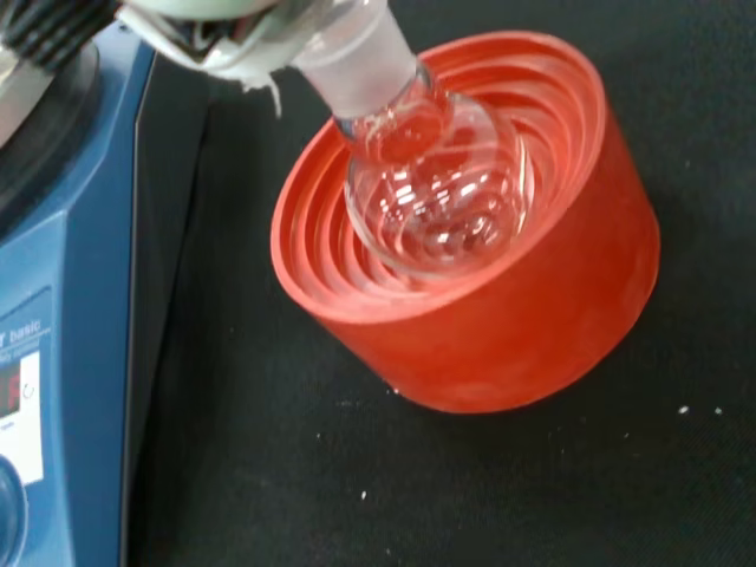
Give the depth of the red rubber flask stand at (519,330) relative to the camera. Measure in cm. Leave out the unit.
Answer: 16.3
